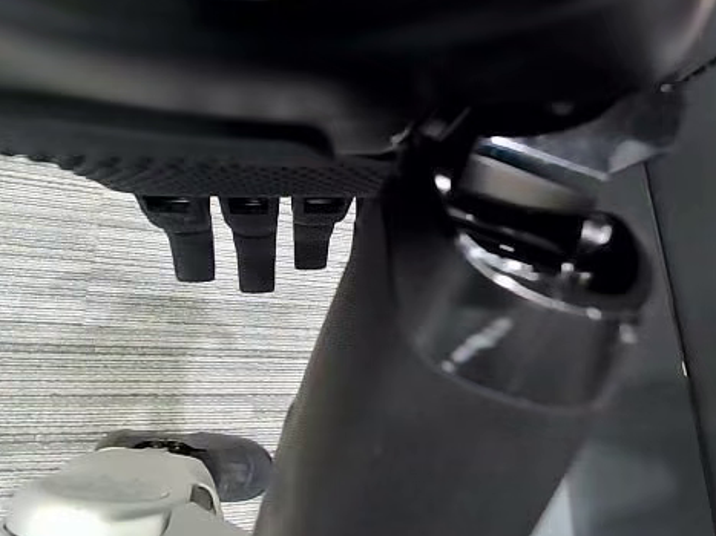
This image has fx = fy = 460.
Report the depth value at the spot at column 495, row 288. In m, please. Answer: Around 0.063m.
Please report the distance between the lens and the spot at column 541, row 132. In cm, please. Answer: It's about 6.6cm away.
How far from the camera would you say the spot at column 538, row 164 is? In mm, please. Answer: Somewhere near 67mm.
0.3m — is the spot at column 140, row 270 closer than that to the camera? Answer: No.
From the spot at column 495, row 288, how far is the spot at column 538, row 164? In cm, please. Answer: approx 2.0cm
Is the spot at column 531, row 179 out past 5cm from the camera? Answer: Yes.
